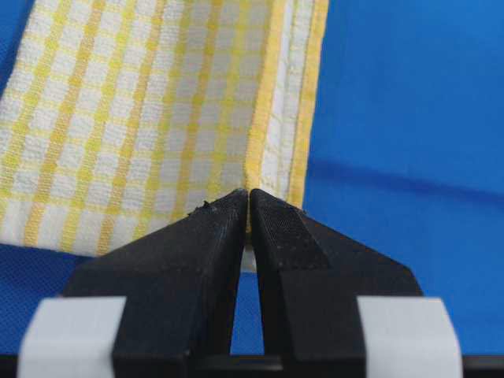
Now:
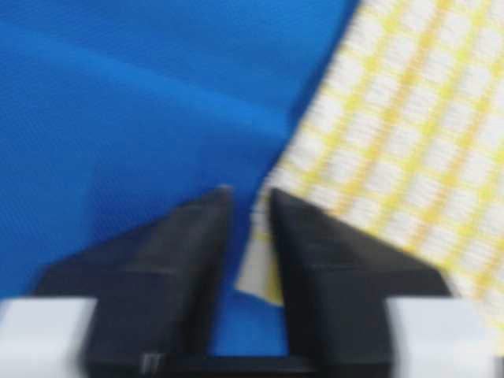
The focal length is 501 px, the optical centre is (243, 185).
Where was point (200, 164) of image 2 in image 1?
out of view
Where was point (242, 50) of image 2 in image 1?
out of view
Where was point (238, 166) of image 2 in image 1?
out of view
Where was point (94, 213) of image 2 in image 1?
out of view
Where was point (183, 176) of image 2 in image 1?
out of view
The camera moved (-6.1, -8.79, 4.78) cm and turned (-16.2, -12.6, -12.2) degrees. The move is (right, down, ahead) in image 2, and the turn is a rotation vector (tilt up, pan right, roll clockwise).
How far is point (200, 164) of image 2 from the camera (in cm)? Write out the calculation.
Same point in image 1: out of view, so can't triangulate
Estimated depth ≈ 15.3 cm
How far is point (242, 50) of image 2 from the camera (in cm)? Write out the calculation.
Same point in image 1: out of view, so can't triangulate
Estimated depth ≈ 15.1 cm
